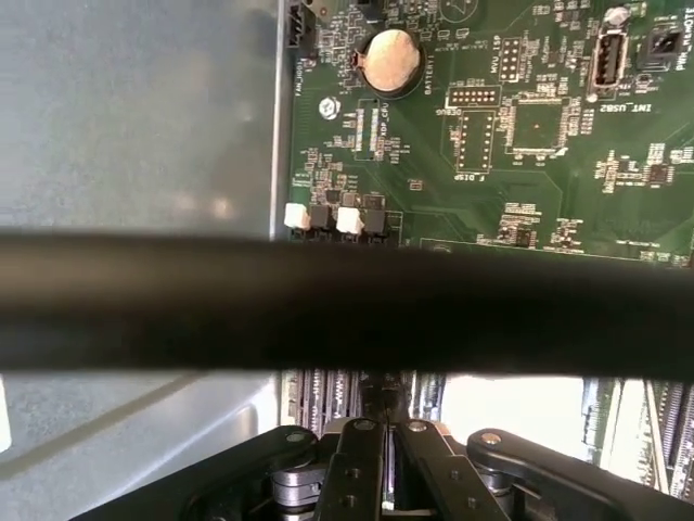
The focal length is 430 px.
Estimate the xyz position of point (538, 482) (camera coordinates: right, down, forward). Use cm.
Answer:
(4.8, 5.4, 10.7)

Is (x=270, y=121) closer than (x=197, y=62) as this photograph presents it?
No

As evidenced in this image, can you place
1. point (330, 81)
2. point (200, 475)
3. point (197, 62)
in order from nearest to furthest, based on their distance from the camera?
point (200, 475) < point (197, 62) < point (330, 81)

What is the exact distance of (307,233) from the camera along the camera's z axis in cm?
15.4

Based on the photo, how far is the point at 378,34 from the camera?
0.144 metres

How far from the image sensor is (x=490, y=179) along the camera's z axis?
0.141 meters

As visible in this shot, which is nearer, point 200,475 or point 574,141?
point 200,475

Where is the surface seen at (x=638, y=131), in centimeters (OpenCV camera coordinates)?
(8.5, -3.9, 12.4)

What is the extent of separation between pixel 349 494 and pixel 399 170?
10.4cm

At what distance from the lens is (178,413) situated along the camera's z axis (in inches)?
5.24

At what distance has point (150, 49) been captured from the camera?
10.8cm

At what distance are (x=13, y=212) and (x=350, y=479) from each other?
3.61 inches

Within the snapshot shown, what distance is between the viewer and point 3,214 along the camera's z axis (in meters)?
0.082

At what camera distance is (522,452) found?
0.378 feet

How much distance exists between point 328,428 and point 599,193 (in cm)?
11.3

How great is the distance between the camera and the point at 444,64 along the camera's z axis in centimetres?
14.2

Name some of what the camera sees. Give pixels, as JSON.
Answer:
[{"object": "dark band", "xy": [348, 304]}]

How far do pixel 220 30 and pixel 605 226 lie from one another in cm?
13.2
